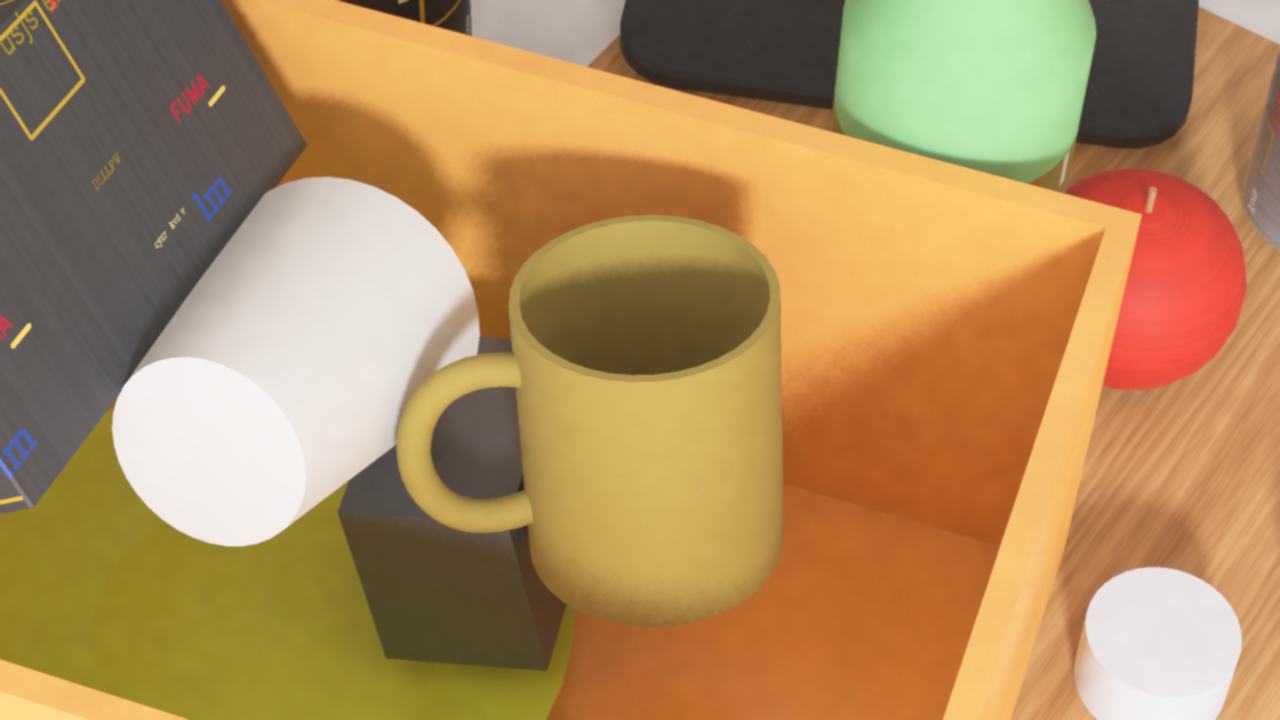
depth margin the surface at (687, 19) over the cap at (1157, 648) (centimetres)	19.7
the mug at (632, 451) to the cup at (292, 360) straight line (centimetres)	9.7
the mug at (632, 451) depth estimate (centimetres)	81.6
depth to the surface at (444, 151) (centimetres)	92.8
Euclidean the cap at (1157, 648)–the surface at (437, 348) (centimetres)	25.5
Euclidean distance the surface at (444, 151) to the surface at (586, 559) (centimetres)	15.4
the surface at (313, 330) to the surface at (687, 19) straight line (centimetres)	35.4
